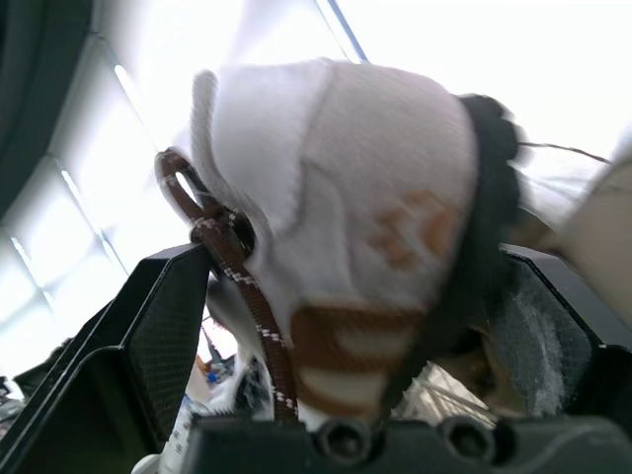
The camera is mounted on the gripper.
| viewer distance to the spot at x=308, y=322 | 8.9 cm |
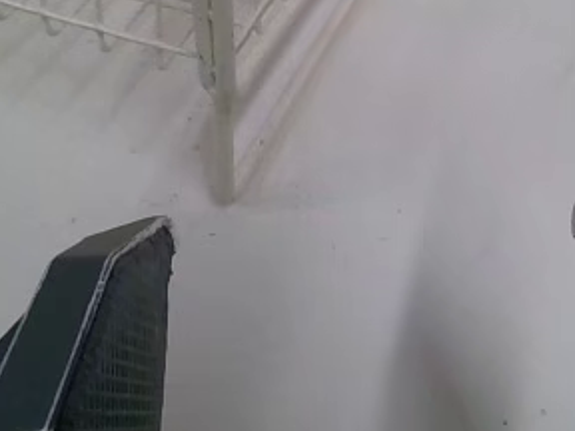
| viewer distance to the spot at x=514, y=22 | 20.9 cm |
